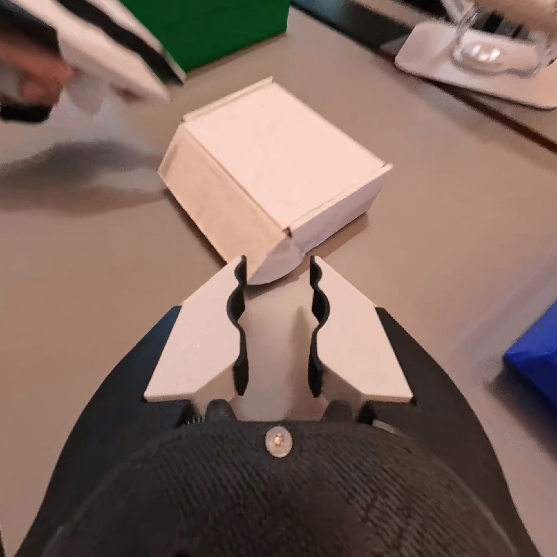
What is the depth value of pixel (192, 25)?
About 29.7 cm.
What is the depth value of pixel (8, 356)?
About 17.3 cm.
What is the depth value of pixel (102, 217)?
About 22.7 cm.
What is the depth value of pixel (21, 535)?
About 13.3 cm.
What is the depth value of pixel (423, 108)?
About 30.8 cm.
